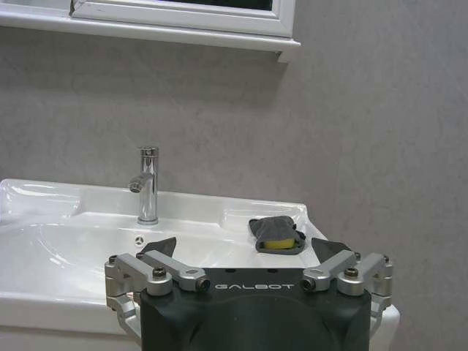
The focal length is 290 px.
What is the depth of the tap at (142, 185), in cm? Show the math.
Physical span ≈ 18.9 cm
Opposite edges: (142, 224), (143, 147)
Span in the image = √((143 − 142)² + (224 − 147)²) = 77 px
Depth = focal length × physical span / span in the image = 290 × 18.9 / 77 = 71.2 cm
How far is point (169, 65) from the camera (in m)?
0.73
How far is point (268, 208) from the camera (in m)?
0.75
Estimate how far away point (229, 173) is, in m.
0.77
